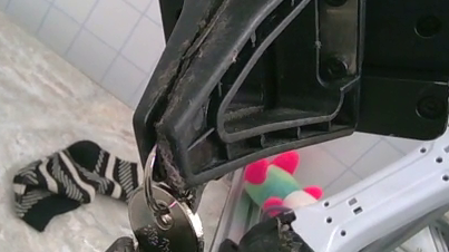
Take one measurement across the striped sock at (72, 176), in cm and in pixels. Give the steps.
True size ≈ 7.2 cm
Edge pixels: (63, 149), (82, 203)
Size in the image = √((82 - 63)² + (203 - 149)²) = 57 px
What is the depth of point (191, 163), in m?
0.083
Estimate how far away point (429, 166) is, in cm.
41.7
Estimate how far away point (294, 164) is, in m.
0.745
